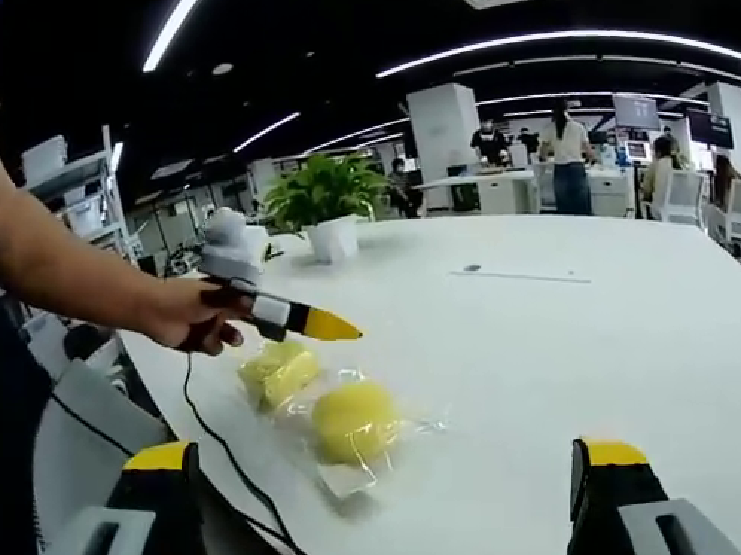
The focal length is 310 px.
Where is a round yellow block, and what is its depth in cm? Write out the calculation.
Position in the image: (356, 418)
Edges: (318, 435), (397, 411)
Span in pixels = √((397 - 318)² + (435 - 411)²) = 83 px
Real span ≈ 7.7 cm
Depth = focal length × real span / span in pixels = 310 × 7.7 / 83 = 28.8 cm
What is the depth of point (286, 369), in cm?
37.7
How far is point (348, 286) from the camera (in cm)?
73.0
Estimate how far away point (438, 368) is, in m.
0.373
